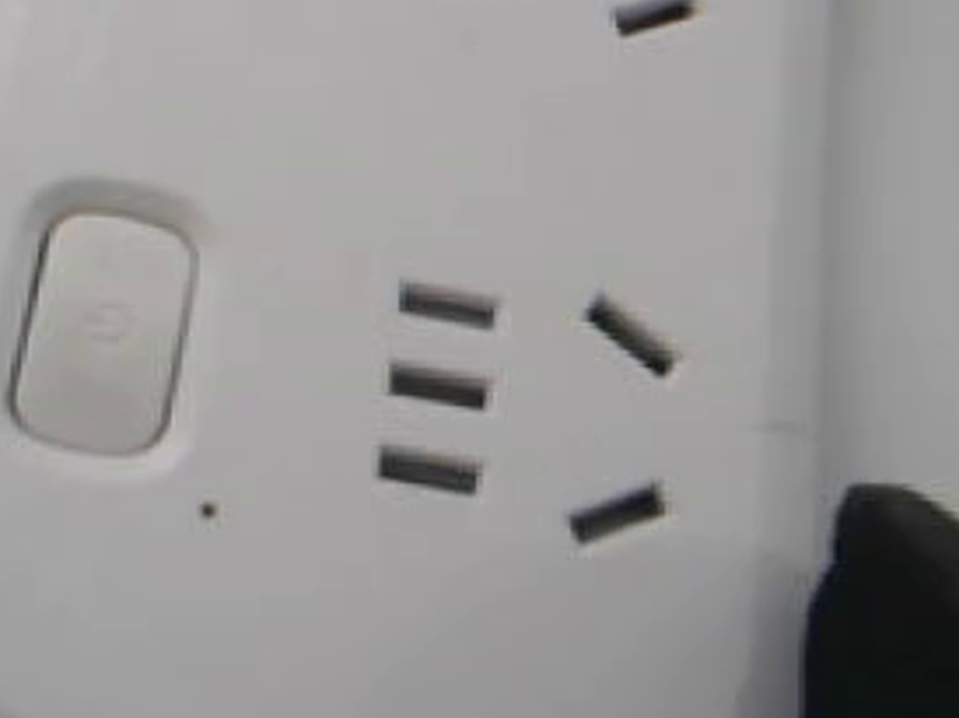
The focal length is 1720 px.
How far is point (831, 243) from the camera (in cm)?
17.2
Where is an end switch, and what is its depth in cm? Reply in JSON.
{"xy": [103, 327], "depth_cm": 12.3}
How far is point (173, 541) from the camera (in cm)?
11.9
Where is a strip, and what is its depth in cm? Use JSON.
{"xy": [386, 166], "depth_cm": 13.2}
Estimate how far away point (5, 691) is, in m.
0.114
